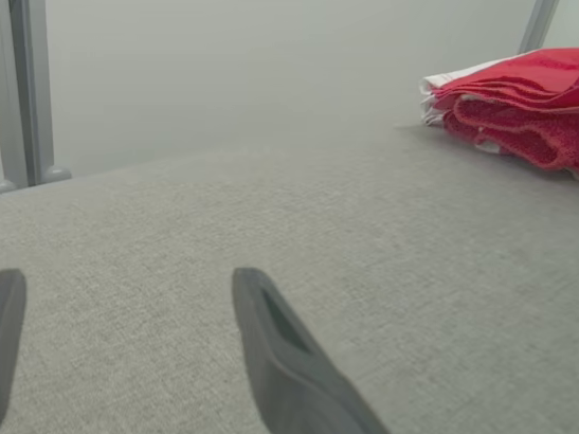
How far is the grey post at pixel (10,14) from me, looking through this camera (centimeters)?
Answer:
The depth is 52.4 cm.
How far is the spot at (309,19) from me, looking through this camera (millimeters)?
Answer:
That's 814 mm.
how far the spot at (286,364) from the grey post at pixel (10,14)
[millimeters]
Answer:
They're about 591 mm apart.
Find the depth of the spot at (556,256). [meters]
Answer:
The camera is 0.310 m from the spot at (556,256).
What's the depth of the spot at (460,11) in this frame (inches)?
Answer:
Roughly 40.3 in.
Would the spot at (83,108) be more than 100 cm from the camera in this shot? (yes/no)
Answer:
no
